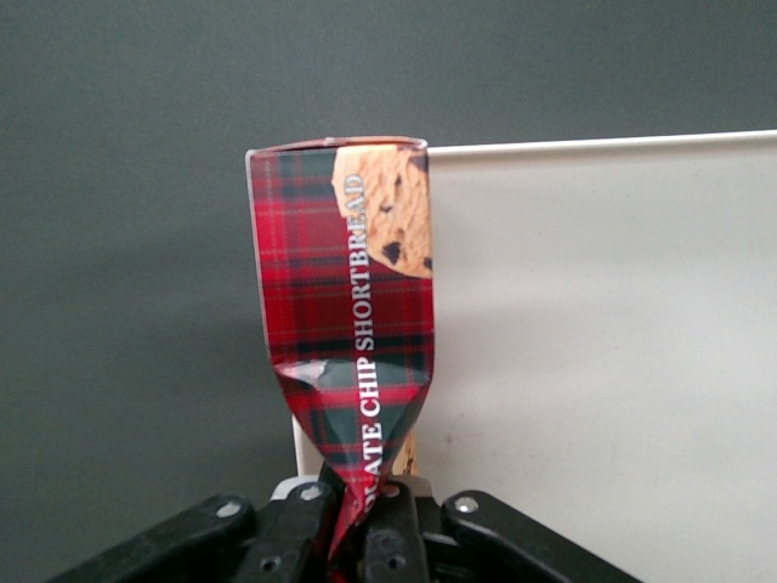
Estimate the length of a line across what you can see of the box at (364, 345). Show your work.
Actual span ≈ 3.6 cm
Endpoints: (269, 357), (433, 338)
Apparent span = √((433 - 269)² + (357 - 338)²) = 165 px
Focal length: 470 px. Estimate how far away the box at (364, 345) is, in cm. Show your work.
Distance = focal length × actual span / apparent span = 470 × 3.6 / 165 = 10.3 cm
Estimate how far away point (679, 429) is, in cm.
21.6
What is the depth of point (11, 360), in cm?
20.1
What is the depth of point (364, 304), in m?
0.102
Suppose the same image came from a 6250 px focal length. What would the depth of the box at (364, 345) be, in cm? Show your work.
Distance = focal length × actual span / apparent span = 6250 × 3.6 / 165 = 136.4 cm
